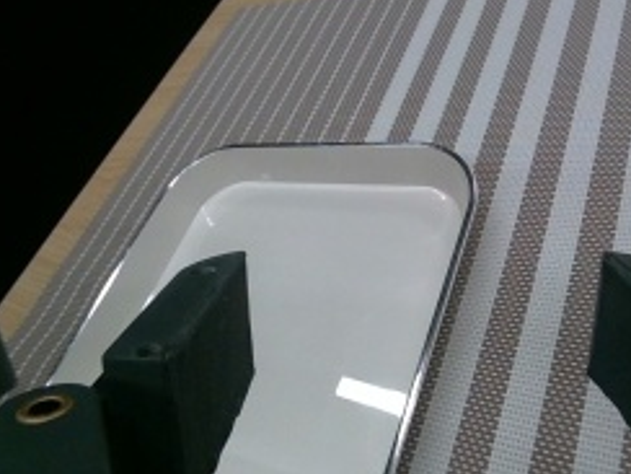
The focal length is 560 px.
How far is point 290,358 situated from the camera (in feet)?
0.672

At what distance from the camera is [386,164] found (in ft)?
0.744

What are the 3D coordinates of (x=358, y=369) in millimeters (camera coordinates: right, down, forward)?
(15, 45, 190)

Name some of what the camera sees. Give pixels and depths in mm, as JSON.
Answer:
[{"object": "plate", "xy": [306, 268], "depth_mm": 227}]

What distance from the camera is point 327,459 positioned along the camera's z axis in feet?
0.579

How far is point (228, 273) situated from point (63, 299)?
0.738ft

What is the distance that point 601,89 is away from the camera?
21.4 cm

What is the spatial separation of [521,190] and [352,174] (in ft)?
0.234

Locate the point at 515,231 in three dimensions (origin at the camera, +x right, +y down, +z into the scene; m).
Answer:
(0.071, -0.002, 0.194)

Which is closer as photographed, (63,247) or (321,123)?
(321,123)

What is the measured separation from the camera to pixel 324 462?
0.176 m

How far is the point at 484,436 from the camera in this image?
0.158 m

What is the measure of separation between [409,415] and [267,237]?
115 millimetres

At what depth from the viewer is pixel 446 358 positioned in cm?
17.8

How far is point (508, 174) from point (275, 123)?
0.132 metres

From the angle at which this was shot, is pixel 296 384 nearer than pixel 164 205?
Yes

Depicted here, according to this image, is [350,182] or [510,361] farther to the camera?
[350,182]

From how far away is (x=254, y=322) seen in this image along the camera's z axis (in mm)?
223
